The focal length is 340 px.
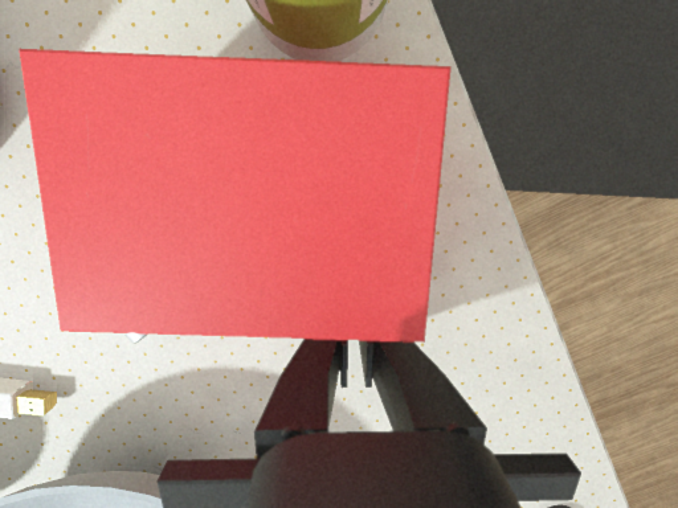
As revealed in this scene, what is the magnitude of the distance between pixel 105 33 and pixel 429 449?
170 millimetres

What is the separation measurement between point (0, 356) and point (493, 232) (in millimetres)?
226

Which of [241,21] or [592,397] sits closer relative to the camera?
[241,21]

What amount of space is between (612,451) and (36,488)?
5.763 feet

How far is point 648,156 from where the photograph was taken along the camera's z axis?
47.7 cm

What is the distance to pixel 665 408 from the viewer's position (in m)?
1.241

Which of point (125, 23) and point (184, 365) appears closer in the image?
point (125, 23)

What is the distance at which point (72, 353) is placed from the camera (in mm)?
153

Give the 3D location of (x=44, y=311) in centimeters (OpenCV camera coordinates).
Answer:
(-13.0, 2.5, 14.9)

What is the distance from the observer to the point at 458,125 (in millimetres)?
134

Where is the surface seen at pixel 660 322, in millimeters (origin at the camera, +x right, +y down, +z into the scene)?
(1111, 236, 1170)

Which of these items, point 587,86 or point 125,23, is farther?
point 587,86

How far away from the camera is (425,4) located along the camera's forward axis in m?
0.125

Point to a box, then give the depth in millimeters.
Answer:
(237,193), 78 millimeters

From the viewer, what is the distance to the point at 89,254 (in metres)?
0.081

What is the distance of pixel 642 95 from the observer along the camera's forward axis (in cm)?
44.3

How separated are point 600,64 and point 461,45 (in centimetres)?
40.4

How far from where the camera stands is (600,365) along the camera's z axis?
120.3 centimetres
